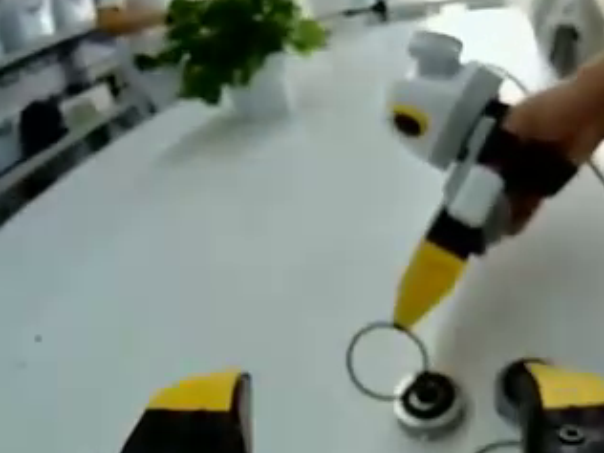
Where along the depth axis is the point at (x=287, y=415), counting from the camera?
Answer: 25.3cm
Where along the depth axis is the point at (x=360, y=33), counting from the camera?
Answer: 161.6cm
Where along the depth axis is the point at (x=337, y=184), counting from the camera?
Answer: 50.3cm
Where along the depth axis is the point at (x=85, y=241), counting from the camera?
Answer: 58.8cm
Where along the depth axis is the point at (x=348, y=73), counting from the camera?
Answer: 99.5cm
